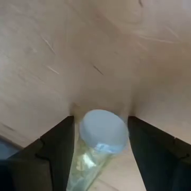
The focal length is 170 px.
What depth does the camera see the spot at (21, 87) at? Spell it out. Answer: Nine centimetres.
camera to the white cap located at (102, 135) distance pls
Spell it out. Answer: Ten centimetres.
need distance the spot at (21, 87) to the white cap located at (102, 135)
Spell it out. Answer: Five centimetres.
